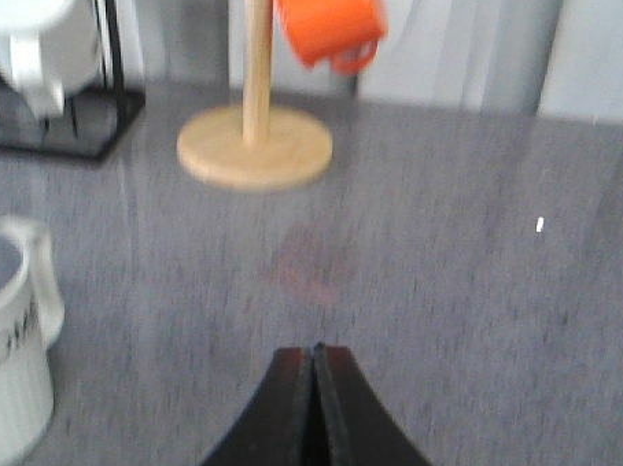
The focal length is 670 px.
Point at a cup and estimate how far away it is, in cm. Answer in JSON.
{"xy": [331, 8], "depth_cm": 49.2}
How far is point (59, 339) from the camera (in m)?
0.390
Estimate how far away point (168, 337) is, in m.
0.397
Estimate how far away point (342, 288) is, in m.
0.444
